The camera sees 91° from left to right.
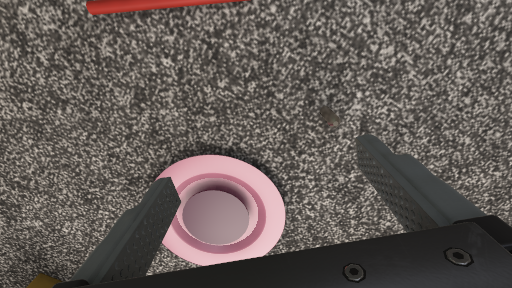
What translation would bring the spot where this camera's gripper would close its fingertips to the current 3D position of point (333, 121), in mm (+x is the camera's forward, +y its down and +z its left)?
(245, -52, -118)

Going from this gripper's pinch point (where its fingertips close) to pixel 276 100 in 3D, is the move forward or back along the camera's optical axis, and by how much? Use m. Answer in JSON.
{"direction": "forward", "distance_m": 0.310}

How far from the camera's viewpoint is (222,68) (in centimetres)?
44.2

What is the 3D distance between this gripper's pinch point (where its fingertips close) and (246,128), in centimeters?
33.6

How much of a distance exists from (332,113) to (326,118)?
13 millimetres

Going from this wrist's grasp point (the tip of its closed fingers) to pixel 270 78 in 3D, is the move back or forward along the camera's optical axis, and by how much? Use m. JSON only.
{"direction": "forward", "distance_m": 0.295}

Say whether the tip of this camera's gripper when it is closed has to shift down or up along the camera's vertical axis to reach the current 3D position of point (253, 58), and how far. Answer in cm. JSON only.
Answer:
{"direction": "up", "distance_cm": 16.4}

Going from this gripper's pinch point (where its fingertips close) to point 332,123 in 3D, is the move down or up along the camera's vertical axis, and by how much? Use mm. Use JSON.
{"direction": "up", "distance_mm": 49}

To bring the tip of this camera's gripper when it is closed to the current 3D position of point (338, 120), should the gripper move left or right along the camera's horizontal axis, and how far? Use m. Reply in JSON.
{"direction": "right", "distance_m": 0.127}

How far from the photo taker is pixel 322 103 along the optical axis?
0.461 metres

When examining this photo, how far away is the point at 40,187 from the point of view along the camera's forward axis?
55.0 centimetres

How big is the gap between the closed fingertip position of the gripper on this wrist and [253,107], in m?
0.327

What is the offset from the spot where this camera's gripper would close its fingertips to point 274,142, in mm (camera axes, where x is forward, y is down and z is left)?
(342, -19, -32)

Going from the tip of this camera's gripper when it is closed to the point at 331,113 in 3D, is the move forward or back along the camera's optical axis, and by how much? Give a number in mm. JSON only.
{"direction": "forward", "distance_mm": 264}

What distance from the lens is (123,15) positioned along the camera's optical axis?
414mm

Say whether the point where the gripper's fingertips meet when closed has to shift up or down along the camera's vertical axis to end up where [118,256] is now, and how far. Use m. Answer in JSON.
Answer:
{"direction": "down", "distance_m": 0.027}

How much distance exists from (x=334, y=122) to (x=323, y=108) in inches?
2.55

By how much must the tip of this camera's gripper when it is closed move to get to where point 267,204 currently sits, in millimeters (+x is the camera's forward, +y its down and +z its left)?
(379, 111, -20)

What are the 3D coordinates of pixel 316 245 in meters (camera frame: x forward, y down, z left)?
(0.590, 0.238, -0.142)
